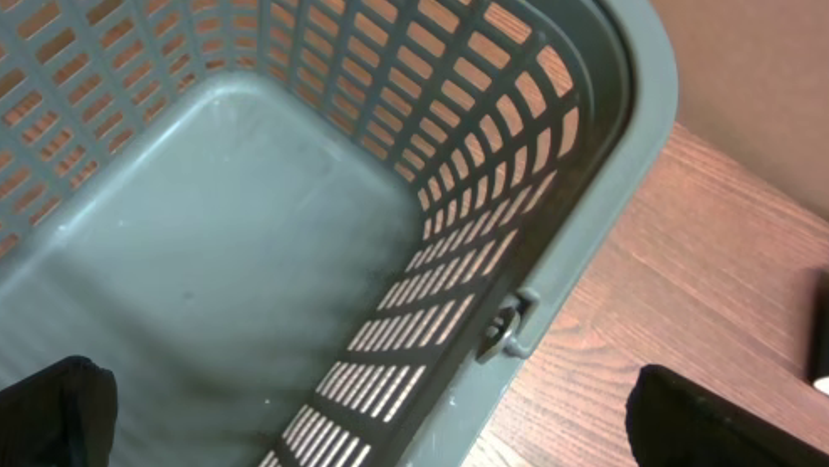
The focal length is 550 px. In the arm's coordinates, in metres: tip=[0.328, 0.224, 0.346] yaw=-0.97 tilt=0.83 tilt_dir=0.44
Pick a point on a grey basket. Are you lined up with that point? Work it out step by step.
Grey basket: pixel (247, 130)
Spot straight below the gripper: (284, 398)
Offset right in the image ≈ -0.044 m
Offset up in the image ≈ 0.213 m
Image right, in the arm's axes = (cos(yaw), sin(yaw)) = (cos(-0.97), sin(-0.97)) = (0.565, -0.825)
Image up, in the arm's axes = (-sin(yaw), cos(yaw)) = (0.825, 0.565)
Move = offset right × image right + offset up × image up = -0.044 × (0.565, -0.825) + 0.213 × (0.825, 0.565) = (0.151, 0.157) m
Target = tip + move = (0.328, 0.224) + (0.151, 0.157) = (0.479, 0.381) m
Distance to move = √(0.151² + 0.157²) = 0.218 m
Lined up (within 0.02 m)? 0.218 ≥ 0.02, so no
